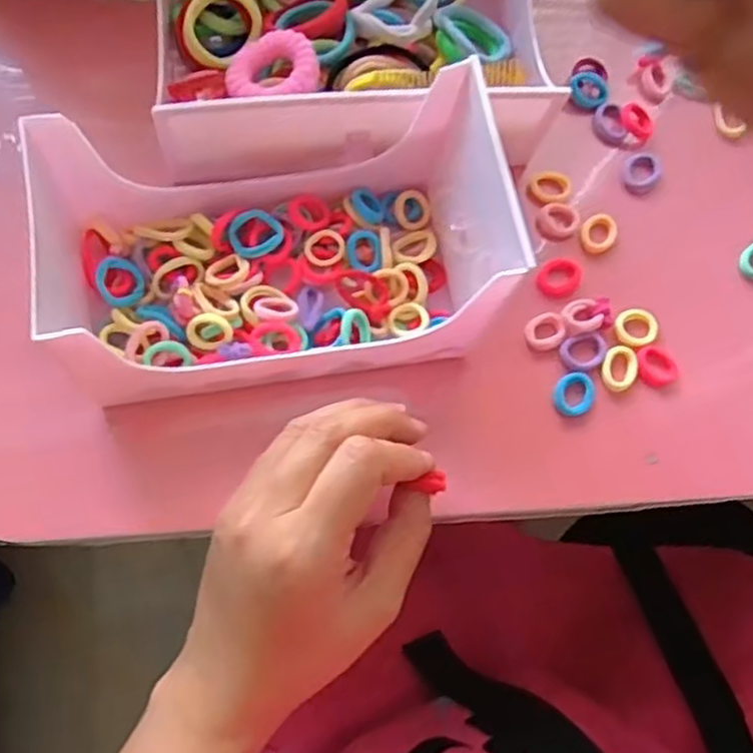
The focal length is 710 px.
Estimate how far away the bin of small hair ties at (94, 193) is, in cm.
30.5
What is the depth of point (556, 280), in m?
0.348
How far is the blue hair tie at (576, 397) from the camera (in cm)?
33.5
